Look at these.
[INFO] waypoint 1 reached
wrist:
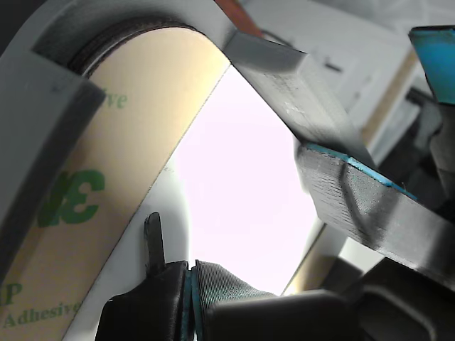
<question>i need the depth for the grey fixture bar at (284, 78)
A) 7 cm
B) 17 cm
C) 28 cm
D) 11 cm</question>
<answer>D</answer>
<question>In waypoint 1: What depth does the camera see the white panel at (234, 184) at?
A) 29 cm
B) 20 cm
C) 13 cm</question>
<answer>C</answer>
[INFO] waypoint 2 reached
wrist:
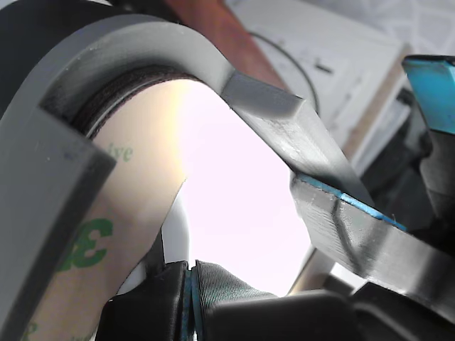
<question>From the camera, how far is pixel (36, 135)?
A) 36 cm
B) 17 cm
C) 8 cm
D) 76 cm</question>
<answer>C</answer>
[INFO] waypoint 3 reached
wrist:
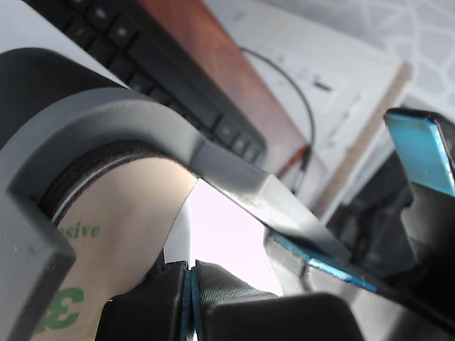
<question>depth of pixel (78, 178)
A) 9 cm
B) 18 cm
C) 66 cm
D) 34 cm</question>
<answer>A</answer>
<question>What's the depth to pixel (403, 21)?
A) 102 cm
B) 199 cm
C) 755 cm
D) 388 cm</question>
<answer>B</answer>
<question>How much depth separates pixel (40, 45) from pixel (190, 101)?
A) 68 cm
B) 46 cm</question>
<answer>B</answer>
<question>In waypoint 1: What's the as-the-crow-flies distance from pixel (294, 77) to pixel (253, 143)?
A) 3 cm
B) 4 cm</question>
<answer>A</answer>
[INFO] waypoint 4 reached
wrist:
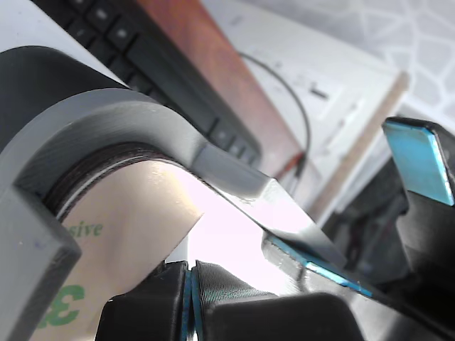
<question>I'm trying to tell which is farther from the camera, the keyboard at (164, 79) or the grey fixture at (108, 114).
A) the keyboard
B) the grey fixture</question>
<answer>A</answer>
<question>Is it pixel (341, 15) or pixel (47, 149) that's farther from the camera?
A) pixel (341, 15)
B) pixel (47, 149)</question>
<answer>A</answer>
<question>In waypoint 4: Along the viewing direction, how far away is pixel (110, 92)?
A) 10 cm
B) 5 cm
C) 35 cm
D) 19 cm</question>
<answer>A</answer>
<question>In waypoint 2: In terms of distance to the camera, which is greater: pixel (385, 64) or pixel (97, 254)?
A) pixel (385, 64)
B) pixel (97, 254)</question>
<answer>A</answer>
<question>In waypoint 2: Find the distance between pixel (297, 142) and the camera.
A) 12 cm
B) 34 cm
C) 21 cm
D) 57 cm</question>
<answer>A</answer>
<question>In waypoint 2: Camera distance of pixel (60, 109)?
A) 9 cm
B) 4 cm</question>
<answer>A</answer>
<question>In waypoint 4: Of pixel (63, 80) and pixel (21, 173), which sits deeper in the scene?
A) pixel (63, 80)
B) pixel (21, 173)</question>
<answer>A</answer>
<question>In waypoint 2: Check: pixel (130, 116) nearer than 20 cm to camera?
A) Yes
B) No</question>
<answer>A</answer>
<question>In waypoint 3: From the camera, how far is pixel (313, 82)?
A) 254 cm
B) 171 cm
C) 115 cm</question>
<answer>B</answer>
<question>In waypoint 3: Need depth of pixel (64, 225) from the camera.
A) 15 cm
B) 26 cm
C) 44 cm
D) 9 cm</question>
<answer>D</answer>
